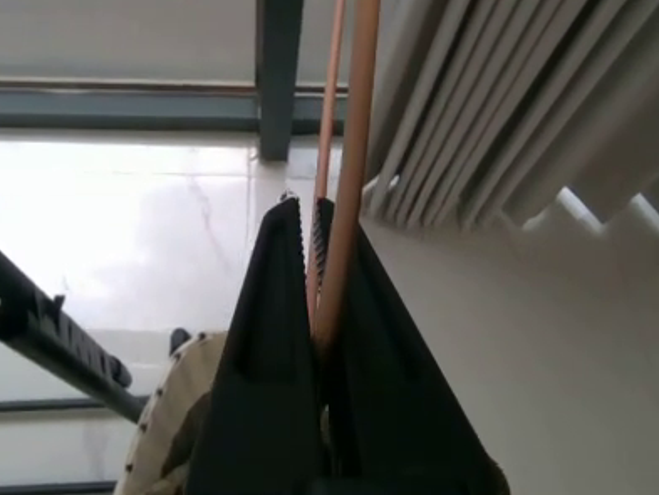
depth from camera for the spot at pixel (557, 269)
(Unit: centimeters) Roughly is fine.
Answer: Somewhere near 119 cm.
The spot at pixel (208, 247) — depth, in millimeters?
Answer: 1077 mm, roughly.
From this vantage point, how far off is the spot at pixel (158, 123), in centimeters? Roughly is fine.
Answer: 112 cm.
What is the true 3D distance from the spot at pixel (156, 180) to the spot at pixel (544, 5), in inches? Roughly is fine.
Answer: Somewhere around 30 in.
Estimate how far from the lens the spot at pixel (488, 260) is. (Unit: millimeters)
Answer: It's roughly 1169 mm from the lens.
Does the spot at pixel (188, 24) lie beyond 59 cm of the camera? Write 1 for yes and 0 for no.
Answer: 1
